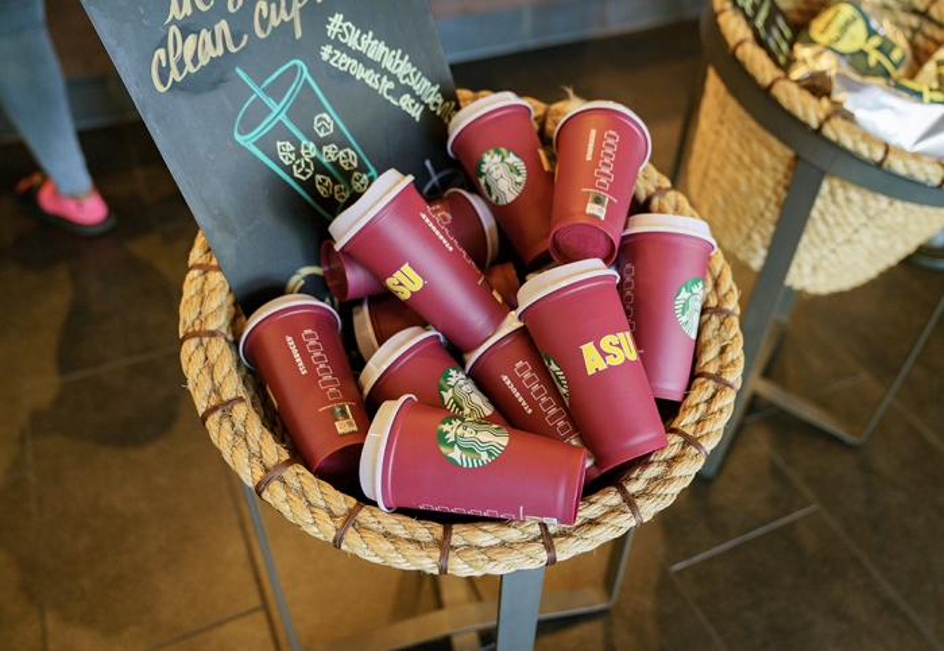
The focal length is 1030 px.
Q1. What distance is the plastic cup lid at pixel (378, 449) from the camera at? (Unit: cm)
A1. The camera is 78.4 centimeters from the plastic cup lid at pixel (378, 449).

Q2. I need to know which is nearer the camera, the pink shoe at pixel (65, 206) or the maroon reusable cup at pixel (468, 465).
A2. Pretty sure it's the maroon reusable cup.

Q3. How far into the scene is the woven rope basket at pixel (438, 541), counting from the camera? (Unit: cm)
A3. Estimated at 78.6 centimeters.

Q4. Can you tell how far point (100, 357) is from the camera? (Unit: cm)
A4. Estimated at 151.3 centimeters.

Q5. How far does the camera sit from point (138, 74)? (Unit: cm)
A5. About 81.1 centimeters.

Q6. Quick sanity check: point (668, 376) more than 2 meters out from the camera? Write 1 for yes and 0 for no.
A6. 0

